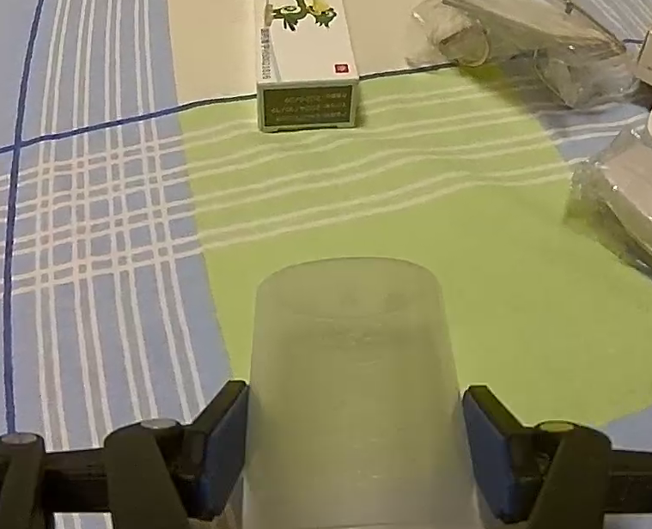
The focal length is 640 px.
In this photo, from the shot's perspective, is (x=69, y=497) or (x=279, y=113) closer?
(x=69, y=497)

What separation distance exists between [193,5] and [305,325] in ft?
0.686

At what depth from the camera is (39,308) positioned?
193mm

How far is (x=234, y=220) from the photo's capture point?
8.44 inches

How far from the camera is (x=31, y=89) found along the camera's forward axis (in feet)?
0.833

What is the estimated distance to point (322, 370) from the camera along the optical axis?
0.133 metres

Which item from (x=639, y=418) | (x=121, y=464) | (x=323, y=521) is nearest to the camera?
(x=121, y=464)

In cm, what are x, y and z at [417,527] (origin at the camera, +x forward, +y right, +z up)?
(11.3, 1.7, -5.0)

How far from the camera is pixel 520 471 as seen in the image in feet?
0.317

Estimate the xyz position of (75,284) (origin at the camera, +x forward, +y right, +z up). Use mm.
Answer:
(199, -82, -7)

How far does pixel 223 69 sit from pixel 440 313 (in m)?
0.160

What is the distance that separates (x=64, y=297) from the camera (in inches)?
7.71

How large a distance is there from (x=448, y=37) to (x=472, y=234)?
0.314 feet

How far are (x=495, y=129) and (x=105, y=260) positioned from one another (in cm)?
15.3

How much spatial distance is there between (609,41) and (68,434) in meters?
0.246

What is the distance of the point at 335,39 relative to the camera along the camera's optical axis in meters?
0.234

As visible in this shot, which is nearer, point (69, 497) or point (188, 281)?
point (69, 497)

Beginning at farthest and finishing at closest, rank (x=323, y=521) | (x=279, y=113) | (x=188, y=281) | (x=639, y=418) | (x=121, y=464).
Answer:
(x=279, y=113), (x=188, y=281), (x=639, y=418), (x=323, y=521), (x=121, y=464)

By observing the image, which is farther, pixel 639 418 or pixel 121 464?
pixel 639 418

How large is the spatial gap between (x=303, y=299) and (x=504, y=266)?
85mm

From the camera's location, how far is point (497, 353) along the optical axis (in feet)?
0.608

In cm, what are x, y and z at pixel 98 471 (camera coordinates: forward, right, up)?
(9.2, -3.6, -3.2)

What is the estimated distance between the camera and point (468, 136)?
238mm
